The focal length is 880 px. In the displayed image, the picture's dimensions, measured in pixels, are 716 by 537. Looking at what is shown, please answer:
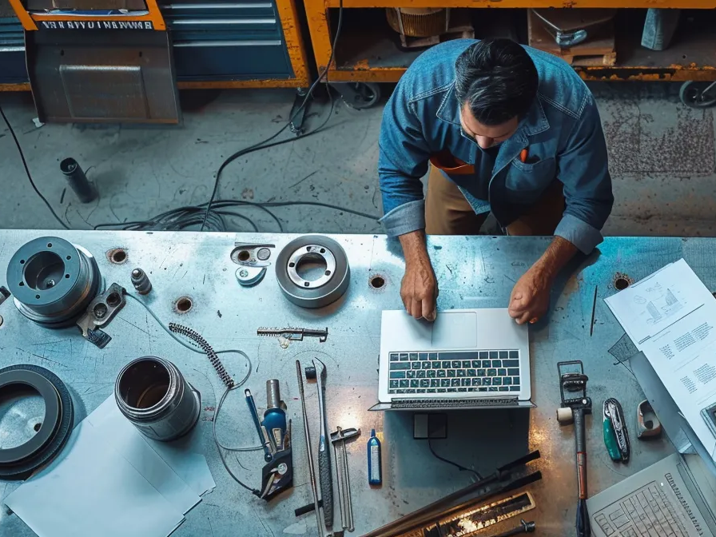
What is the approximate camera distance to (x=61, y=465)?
6.44 ft

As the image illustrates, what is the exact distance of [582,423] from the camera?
184cm

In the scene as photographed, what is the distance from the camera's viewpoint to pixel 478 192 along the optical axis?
2330 mm

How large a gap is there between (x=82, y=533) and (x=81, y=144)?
2.04 m

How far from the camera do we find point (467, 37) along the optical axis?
3222mm

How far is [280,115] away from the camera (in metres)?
3.56

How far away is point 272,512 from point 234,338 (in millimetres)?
414

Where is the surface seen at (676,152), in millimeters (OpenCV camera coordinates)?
(1202, -442, 3216)

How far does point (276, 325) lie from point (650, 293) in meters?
0.86

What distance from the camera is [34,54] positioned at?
344 cm

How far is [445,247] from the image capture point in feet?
6.93

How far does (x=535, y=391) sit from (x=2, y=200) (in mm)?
2366

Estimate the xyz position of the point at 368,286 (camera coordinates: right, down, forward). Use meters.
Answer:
(0.03, 0.04, 2.08)

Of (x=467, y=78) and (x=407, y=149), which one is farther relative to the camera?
(x=407, y=149)

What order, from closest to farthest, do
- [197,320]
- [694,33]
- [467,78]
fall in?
1. [467,78]
2. [197,320]
3. [694,33]

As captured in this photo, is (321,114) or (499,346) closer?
(499,346)

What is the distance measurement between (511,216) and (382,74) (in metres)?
1.12

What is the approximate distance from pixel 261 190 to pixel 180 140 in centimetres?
41

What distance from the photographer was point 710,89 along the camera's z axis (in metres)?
3.21

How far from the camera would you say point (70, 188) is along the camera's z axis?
11.4 ft

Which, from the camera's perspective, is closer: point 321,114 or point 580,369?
point 580,369

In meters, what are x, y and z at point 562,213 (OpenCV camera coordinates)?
(0.56, -0.15, 2.37)

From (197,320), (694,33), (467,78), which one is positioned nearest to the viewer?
(467,78)
